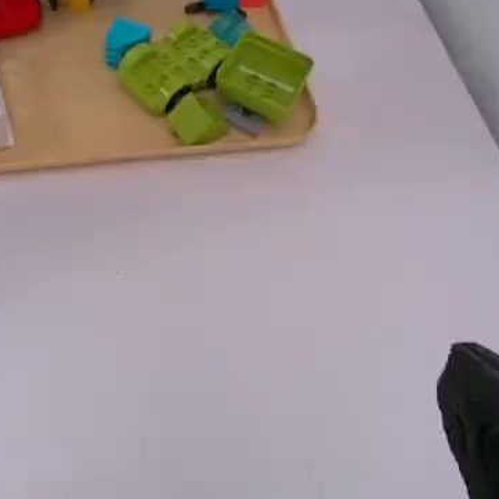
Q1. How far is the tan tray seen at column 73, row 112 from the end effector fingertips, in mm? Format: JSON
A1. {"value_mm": 370}

